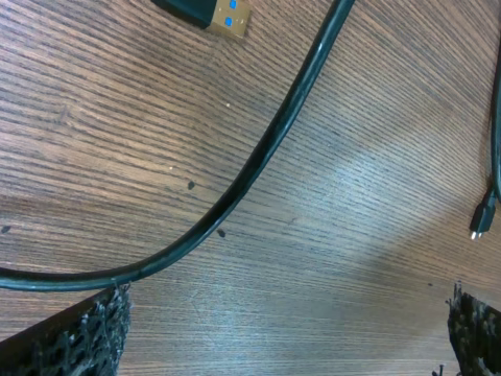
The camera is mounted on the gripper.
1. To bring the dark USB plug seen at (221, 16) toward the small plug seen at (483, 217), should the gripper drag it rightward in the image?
yes
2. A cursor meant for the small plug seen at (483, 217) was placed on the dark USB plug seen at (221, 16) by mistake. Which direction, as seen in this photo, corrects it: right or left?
right
